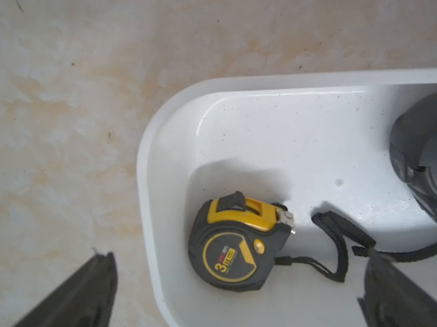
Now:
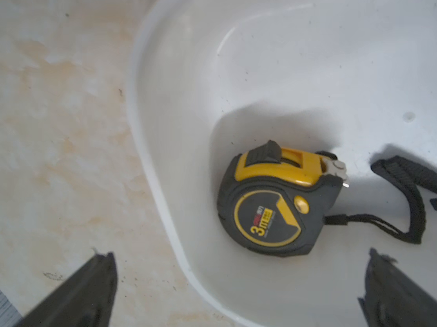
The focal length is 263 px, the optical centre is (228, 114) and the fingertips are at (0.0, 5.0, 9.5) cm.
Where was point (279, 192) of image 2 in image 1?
[242, 235]
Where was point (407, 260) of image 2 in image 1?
[336, 297]
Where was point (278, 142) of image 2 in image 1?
[243, 193]
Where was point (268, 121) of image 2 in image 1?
[236, 175]
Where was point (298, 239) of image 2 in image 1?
[253, 275]
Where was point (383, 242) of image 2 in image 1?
[317, 280]
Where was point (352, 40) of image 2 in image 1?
[303, 123]
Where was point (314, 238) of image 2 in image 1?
[265, 275]
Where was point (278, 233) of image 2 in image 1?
[238, 270]
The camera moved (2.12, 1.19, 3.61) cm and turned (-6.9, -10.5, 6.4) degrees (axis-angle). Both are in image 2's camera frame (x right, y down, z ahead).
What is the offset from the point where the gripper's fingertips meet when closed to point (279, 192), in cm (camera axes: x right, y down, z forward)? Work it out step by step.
In image 1: (242, 235)
Lens distortion: small
With the camera's turn undone = (242, 235) rotated by (6.9, 10.5, -6.4) degrees = (301, 197)
Parallax in x = 301 - 279 = 22 px
Pixels from centre = 301 - 228 = 73 px
Depth = (focal length × move right - pixels from centre × move ahead) / parallax = (263 × 2.12 - 73 × 3.61) / 22 = (557.56 - 263.53) / 22 = 294.03 / 22 = 13.4 cm
Right of the camera ≈ 2.6 cm
Down from the camera ≈ 3.7 cm
From the fingertips = (right, down, depth) - fingertips = (2.6, 3.7, 13.4) - (0.0, 5.0, 9.5) = (2.6, -1.3, 3.9) cm
Between the fingers? no
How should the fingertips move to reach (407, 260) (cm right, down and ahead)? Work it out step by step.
In image 1: (336, 297)
Lens distortion: small
With the camera's turn undone = (336, 297) rotated by (6.9, 10.5, -6.4) degrees = (406, 253)
Parallax in y = 253 - 260 = -7 px, too small to triangulate
Depth ≈ 15.6 cm
Right of the camera ≈ 10.6 cm
Down from the camera ≈ 8.1 cm
From the fingertips = (right, down, depth) - fingertips = (10.6, 8.1, 15.6) - (0.0, 5.0, 9.5) = (10.6, 3.1, 6.1) cm
Between the fingers? no
